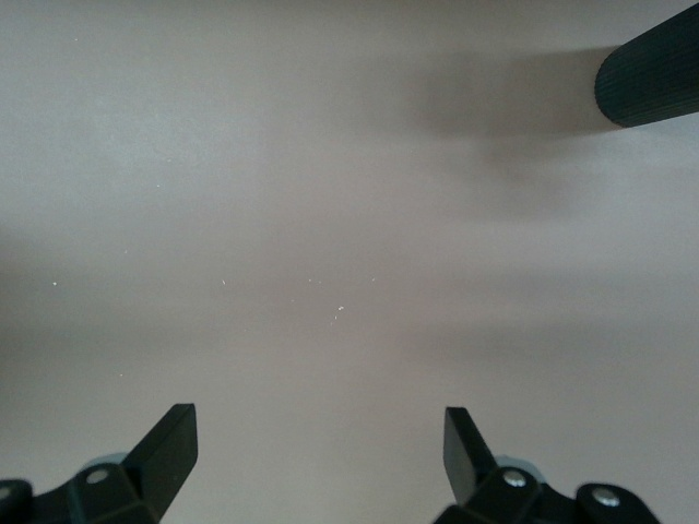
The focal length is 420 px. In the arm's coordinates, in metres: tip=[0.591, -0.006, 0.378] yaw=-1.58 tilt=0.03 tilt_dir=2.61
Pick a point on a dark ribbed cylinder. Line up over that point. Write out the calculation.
Dark ribbed cylinder: at (650, 82)
Where the gripper would land: (344, 268)
Gap right in the image ≈ 0.300 m
Gap up in the image ≈ 0.194 m
Image right, in the arm's axes = (cos(yaw), sin(yaw)) = (cos(-1.58), sin(-1.58)) = (-0.009, -1.000)
Image up, in the arm's axes = (-sin(yaw), cos(yaw)) = (1.000, -0.009)
Move = gap right × image right + gap up × image up = 0.300 × (-0.009, -1.000) + 0.194 × (1.000, -0.009) = (0.191, -0.302) m
Target = tip + move = (0.591, -0.006) + (0.191, -0.302) = (0.782, -0.308) m
Length of the move = √(0.191² + (-0.302)²) = 0.357 m
Lined up before the move (within 0.02 m)? 0.357 ≥ 0.02, so no
